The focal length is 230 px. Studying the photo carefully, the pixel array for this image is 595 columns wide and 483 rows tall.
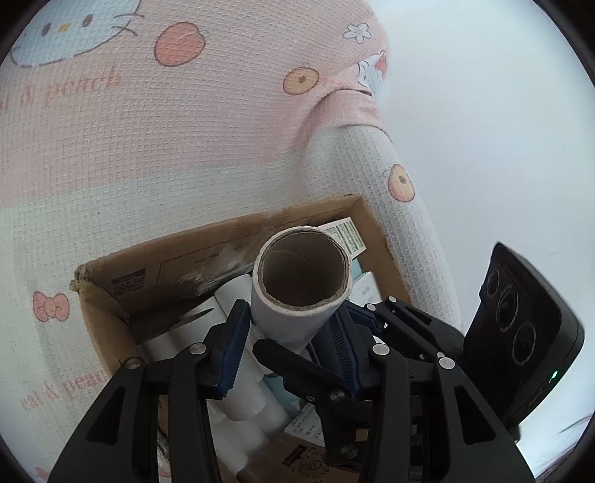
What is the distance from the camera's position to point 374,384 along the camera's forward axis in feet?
0.201

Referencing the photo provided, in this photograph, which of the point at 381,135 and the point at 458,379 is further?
the point at 381,135

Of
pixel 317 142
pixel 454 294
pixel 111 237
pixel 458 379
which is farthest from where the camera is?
pixel 317 142

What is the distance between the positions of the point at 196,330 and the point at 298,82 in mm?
362

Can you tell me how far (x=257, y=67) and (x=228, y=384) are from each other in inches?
13.56

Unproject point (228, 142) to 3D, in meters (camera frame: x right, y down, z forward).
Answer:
(-0.098, -0.159, 0.307)

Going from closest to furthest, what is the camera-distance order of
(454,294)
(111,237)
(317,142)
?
1. (111,237)
2. (454,294)
3. (317,142)

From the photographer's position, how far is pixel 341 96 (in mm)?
285

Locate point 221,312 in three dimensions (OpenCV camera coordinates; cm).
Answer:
(-5.5, 4.9, 16.4)

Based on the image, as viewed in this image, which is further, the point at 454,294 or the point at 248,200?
the point at 248,200

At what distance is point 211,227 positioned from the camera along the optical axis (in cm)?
11.0

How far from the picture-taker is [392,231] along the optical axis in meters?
0.270

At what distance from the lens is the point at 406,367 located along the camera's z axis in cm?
6.2

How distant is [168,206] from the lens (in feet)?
0.873

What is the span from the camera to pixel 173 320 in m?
0.182

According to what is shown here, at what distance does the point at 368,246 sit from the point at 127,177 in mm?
313

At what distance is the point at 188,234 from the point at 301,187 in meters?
0.270

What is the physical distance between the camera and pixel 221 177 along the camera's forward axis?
0.326 metres

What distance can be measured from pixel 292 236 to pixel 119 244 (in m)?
0.235

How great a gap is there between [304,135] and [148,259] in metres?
0.312

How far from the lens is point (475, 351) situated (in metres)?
0.077

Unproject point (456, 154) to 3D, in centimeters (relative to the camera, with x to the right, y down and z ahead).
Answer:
(29.4, -17.0, 30.8)

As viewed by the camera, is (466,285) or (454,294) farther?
(466,285)
